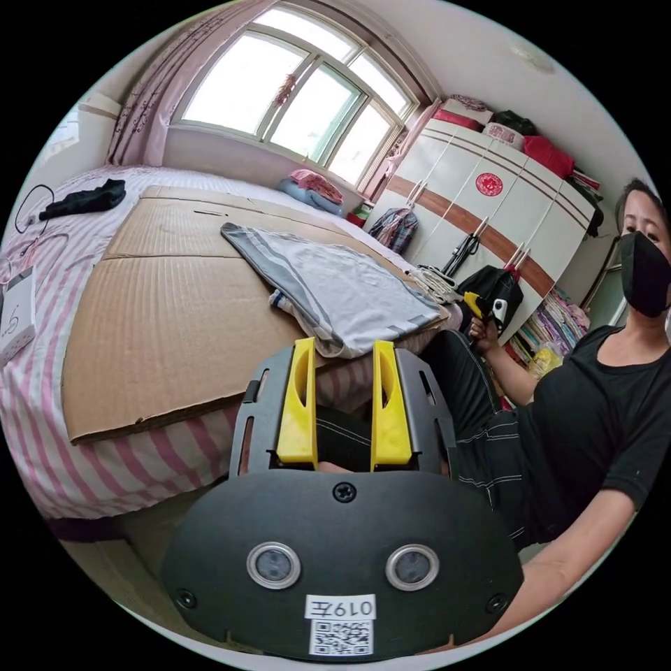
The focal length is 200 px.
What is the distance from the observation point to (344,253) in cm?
67.4

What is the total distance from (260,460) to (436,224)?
273.7 centimetres

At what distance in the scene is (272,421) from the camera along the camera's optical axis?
73 millimetres

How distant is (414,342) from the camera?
0.55 meters

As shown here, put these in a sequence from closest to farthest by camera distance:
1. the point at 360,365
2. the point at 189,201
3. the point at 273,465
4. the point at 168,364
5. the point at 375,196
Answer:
the point at 273,465 → the point at 168,364 → the point at 360,365 → the point at 189,201 → the point at 375,196

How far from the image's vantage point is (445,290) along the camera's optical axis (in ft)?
3.35

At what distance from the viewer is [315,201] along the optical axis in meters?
1.71

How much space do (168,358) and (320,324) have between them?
17.7 centimetres

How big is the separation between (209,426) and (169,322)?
113 millimetres

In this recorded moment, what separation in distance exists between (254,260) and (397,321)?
1.108 ft

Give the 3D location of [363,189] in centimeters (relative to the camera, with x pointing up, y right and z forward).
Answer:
(247.8, 42.6, 267.0)

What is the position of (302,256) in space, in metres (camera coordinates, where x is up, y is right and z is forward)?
(0.211, -0.088, 0.466)

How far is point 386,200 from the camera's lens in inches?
92.50

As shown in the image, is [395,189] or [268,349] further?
[395,189]

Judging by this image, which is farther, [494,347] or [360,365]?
[494,347]

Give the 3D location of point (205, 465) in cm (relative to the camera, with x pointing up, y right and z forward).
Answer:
(-12.0, -12.8, 14.1)

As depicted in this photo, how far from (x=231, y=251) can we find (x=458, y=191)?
2.73 metres

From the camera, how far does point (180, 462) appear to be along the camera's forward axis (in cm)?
12.1

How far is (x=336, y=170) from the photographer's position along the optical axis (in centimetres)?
224.2

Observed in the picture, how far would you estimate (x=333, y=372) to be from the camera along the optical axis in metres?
0.27

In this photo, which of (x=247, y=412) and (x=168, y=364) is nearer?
(x=247, y=412)

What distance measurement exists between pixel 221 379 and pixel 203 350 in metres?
0.04

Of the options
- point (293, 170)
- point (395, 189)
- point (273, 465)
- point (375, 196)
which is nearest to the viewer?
point (273, 465)
